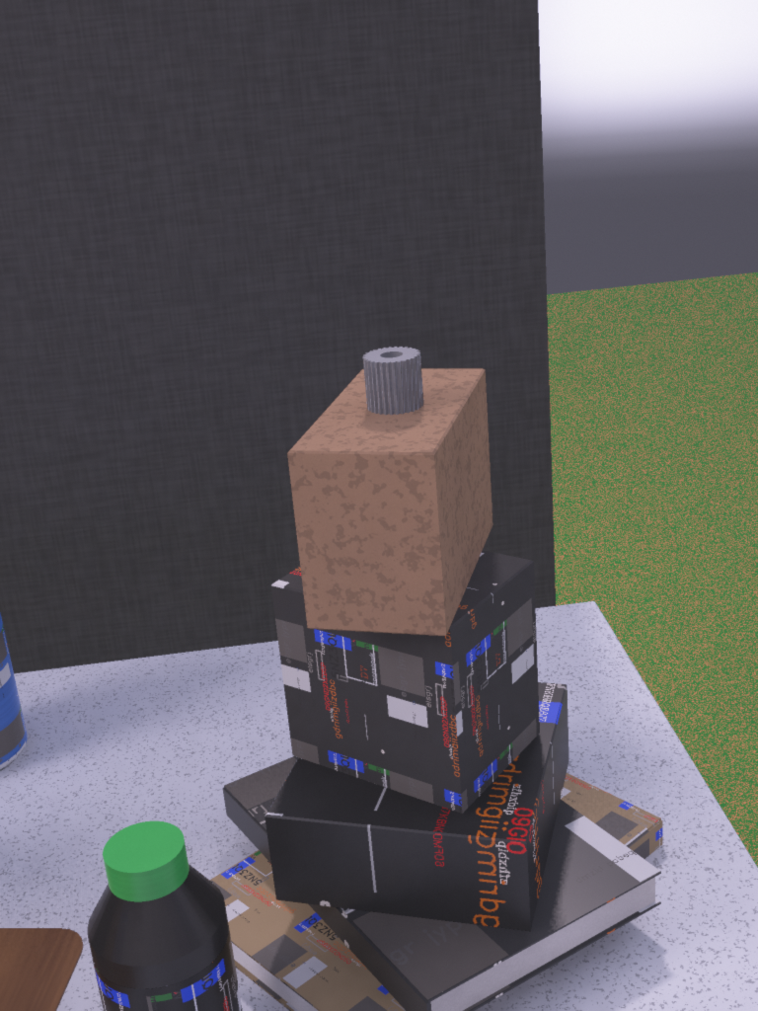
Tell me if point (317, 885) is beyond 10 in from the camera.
yes
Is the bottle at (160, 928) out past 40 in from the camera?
no
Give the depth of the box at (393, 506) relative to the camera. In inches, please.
17.9
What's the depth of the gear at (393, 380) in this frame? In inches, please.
18.9
